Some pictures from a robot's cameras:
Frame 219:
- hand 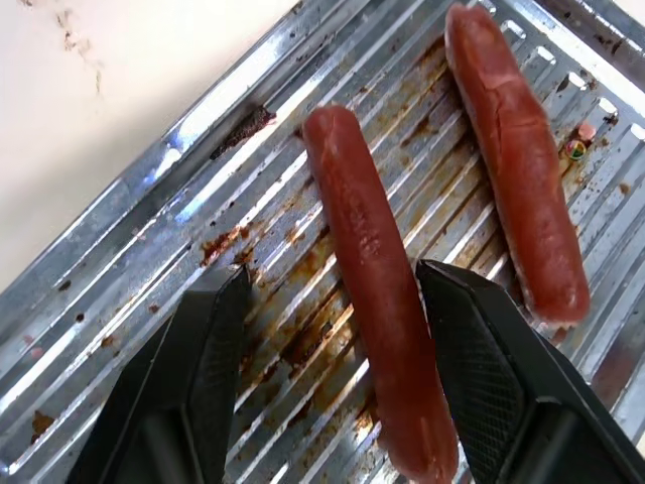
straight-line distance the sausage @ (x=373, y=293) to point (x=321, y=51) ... 0.074 m.
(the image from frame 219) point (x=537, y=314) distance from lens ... 0.105 m.
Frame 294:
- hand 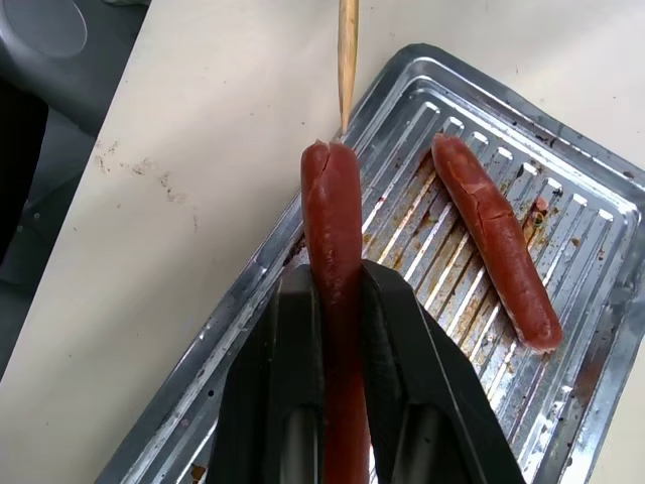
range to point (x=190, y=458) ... 0.137 m.
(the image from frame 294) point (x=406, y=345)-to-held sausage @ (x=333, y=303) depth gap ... 0.022 m.
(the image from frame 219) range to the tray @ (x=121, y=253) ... 0.104 m.
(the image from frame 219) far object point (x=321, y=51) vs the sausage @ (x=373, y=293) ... Point (x=321, y=51).
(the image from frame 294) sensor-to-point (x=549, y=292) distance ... 0.168 m.
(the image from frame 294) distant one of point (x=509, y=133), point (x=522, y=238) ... Point (x=509, y=133).
